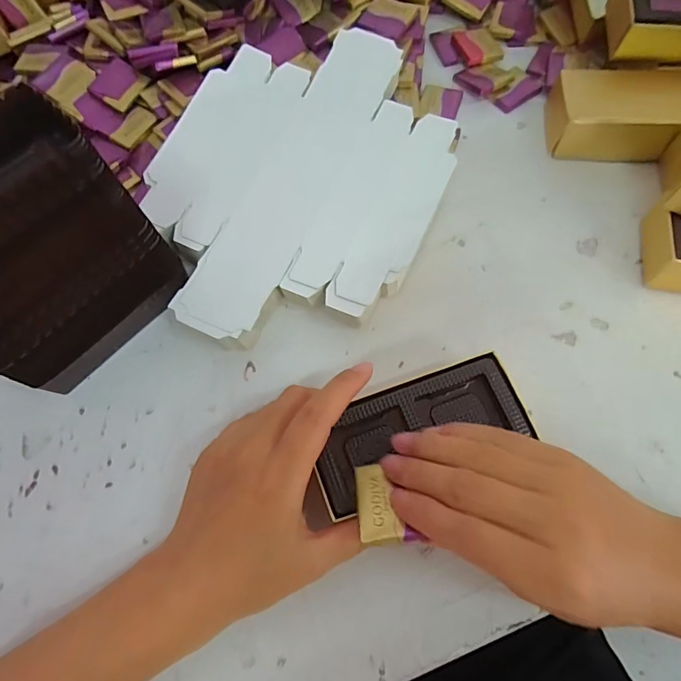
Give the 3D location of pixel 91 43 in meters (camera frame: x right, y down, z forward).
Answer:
(-0.204, -0.244, 0.362)

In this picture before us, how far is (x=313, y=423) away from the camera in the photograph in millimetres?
199

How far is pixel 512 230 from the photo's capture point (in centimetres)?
31.2

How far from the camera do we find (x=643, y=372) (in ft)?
0.88

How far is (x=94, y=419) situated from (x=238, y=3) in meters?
0.35

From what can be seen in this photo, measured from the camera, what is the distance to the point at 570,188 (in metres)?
0.32

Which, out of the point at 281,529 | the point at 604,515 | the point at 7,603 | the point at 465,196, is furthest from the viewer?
the point at 465,196

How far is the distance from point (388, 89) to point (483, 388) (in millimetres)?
239

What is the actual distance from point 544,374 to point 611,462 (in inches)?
2.35

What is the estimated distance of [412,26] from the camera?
0.36 m

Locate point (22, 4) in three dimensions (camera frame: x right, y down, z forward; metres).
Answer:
(-0.276, -0.292, 0.382)

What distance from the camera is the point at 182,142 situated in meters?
0.31

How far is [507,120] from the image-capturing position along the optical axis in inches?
13.82

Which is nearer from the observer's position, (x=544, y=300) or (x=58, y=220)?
(x=58, y=220)

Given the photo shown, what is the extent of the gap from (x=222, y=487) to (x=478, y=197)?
0.857ft

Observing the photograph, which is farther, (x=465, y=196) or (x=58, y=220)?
(x=465, y=196)

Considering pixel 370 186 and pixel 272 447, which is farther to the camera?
pixel 370 186

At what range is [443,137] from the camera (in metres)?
0.31

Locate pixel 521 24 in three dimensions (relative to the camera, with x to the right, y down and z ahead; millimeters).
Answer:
(157, -274, 383)

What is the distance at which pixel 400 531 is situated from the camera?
19.7 centimetres

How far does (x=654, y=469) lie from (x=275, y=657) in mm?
228

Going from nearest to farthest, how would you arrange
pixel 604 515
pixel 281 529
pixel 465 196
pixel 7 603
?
1. pixel 604 515
2. pixel 281 529
3. pixel 7 603
4. pixel 465 196

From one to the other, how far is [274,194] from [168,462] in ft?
0.61
